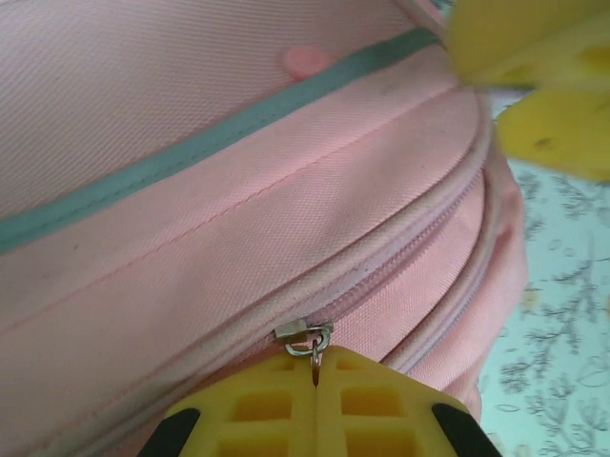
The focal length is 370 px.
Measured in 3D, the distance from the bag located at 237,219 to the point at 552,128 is 98 mm.
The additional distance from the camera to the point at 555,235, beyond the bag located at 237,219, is 155 mm.
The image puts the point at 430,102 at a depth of 110 mm.
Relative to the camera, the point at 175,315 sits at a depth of 84 mm.
